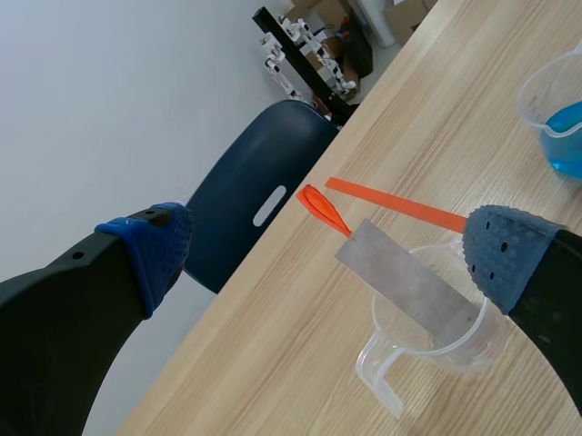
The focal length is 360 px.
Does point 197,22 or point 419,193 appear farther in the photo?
point 197,22

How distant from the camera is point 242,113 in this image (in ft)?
5.295

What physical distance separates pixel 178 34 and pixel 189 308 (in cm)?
108.5

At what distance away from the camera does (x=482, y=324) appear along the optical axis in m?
0.243

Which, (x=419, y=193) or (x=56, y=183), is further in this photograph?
(x=56, y=183)

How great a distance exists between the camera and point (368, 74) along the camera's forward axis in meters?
2.282

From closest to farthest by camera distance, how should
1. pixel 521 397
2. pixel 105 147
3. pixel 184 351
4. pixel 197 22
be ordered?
pixel 521 397, pixel 184 351, pixel 105 147, pixel 197 22

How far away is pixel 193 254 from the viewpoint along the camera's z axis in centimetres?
72.9

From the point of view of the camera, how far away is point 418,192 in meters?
0.456

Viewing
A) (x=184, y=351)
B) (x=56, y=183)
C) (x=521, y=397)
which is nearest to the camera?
(x=521, y=397)

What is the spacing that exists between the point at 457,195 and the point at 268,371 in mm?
315

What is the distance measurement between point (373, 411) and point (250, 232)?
0.508 m

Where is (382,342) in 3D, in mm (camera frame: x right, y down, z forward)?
(71, 95, 285)

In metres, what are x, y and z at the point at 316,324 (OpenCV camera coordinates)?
(0.027, 0.125, 0.445)

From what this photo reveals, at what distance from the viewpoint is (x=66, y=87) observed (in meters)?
1.017

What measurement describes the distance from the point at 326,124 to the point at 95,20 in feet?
3.051

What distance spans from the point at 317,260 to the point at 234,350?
0.178 meters

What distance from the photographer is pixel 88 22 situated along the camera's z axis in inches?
44.42

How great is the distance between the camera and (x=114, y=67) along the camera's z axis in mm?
1155

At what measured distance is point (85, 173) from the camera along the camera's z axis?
0.994m

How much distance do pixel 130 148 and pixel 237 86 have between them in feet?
2.286

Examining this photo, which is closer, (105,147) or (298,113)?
(298,113)

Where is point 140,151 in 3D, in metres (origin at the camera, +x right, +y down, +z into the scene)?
(-0.495, -0.237, 1.149)
